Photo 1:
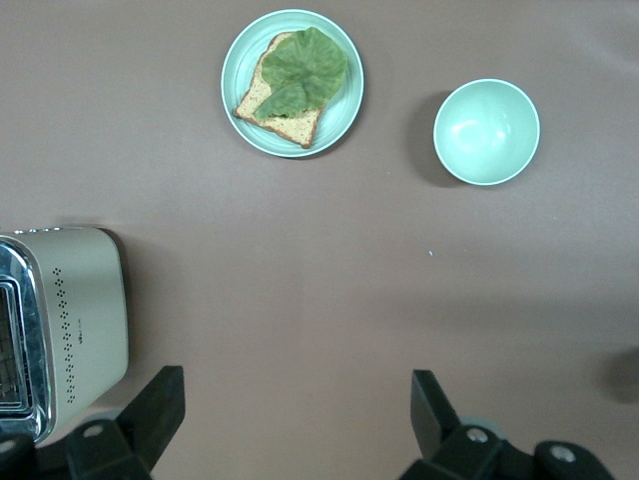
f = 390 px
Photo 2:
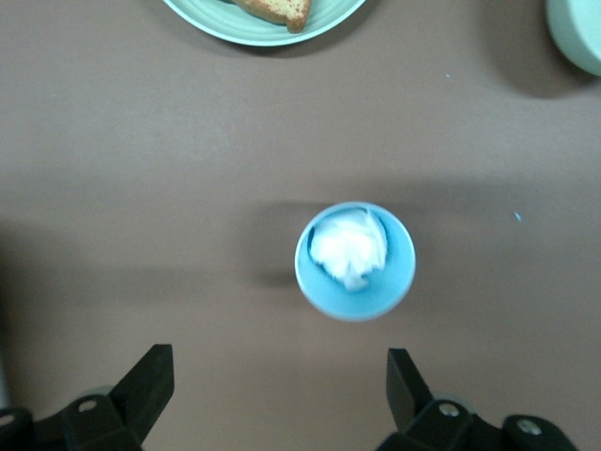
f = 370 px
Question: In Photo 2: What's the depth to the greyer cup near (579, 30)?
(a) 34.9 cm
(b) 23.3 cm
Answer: b

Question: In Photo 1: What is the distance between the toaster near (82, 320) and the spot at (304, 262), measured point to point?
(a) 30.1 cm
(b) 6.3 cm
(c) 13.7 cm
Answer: a

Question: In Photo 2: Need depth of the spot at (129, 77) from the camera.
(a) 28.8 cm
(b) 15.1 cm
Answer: a

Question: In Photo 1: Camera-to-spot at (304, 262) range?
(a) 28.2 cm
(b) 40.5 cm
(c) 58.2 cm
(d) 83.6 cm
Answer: c

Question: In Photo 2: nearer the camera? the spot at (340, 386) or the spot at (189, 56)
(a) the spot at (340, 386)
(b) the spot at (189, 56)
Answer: b

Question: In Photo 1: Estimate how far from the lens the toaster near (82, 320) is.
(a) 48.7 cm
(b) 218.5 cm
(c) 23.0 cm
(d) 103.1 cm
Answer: a

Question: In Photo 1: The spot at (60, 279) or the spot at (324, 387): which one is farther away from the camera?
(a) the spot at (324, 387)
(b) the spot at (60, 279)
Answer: a

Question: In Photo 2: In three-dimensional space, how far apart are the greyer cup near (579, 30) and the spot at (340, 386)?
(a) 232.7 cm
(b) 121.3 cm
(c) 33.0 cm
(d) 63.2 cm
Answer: c

